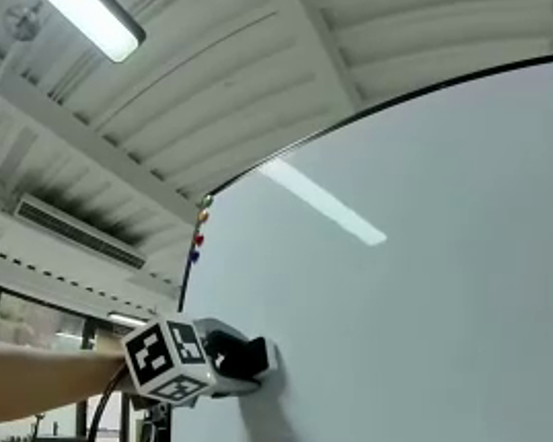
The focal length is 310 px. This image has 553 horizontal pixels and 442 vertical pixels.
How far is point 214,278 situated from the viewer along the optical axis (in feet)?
2.272

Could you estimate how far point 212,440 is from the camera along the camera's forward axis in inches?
19.21

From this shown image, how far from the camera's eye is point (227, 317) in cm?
59.6

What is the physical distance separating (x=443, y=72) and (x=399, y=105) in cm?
149.0

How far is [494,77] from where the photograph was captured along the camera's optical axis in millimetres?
447

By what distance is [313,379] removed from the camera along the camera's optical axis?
0.386m

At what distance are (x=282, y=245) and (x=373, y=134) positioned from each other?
0.249 m

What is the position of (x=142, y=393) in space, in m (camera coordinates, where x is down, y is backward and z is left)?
(0.180, -0.345, 0.169)

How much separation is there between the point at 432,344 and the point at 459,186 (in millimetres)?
219

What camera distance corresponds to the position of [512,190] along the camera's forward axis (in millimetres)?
318

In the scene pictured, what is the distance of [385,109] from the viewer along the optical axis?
1.896 feet

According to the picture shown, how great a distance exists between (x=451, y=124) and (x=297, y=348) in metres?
0.414

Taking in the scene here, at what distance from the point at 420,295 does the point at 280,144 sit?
7.307 ft

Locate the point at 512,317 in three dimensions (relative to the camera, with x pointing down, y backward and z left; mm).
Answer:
(86, -240, -232)

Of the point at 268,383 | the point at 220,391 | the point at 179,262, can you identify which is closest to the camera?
the point at 220,391

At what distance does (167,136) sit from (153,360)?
94.56 inches

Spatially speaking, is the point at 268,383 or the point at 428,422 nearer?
the point at 428,422

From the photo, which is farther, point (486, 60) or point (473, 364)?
point (486, 60)

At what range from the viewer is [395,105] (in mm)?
565

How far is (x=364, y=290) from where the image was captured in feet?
1.299

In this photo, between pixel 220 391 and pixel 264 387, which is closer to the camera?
pixel 220 391

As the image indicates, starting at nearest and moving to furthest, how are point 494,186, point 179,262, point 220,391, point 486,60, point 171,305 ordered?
1. point 494,186
2. point 220,391
3. point 486,60
4. point 179,262
5. point 171,305

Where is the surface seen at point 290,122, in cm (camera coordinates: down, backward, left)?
(-66.4, -227.8, -7.3)
